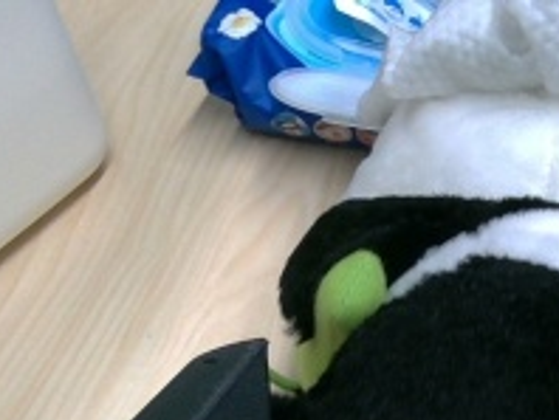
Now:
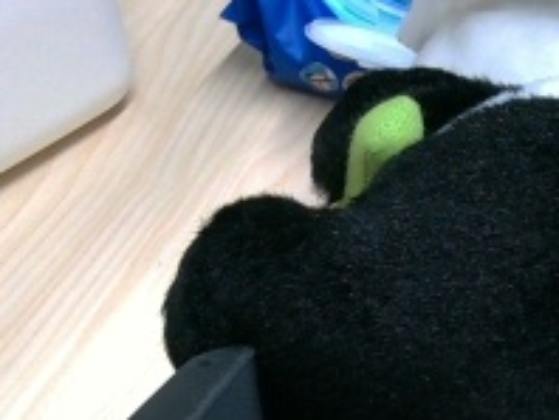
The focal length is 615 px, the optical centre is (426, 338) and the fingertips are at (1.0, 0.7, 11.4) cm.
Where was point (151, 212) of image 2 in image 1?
[137, 281]
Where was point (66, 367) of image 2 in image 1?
out of view
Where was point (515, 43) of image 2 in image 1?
[472, 140]
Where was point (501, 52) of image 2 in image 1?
[460, 149]
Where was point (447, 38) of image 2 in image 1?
[405, 127]
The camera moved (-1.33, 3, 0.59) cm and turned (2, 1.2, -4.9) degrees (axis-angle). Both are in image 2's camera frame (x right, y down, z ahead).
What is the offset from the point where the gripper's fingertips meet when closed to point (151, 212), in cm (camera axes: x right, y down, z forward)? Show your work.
Match in image 1: (137, 281)
Lens distortion: small
Without the rotation = (137, 281) rotated by (-2, -1.2, 4.9) degrees = (127, 277)
Shift in y = 277 − 212 = 65 px
Pixels from centre = 277 − 338 = -61 px
Depth = (focal length × move down − pixels from centre × move ahead) / shift = (615 × 3 − (-61) × 0.59) / 65 = (1845 − (-35.99)) / 65 = 1880.99 / 65 = 28.9 cm
Right of the camera = (x − centre x) × depth / focal length = (151 − 426) × 28.9 / 615 = -12.9 cm
Down from the camera = (y − centre y) × depth / focal length = (212 − 338) × 28.9 / 615 = -5.9 cm
From the fingertips = (right, down, depth) − fingertips = (-12.9, -5.9, 28.9) − (1.0, 0.7, 11.4) = (-13.9, -6.6, 17.5) cm
Between the fingers? no
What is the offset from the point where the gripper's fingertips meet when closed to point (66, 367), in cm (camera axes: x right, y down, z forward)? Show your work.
Match in image 1: out of view, so can't triangulate
Depth by eye ≈ 23.3 cm
Right of the camera ≈ -13.8 cm
Down from the camera ≈ 1.1 cm
From the fingertips = (right, down, depth) − fingertips = (-13.8, 1.1, 23.3) − (1.0, 0.7, 11.4) = (-14.8, 0.4, 11.9) cm
Between the fingers? no
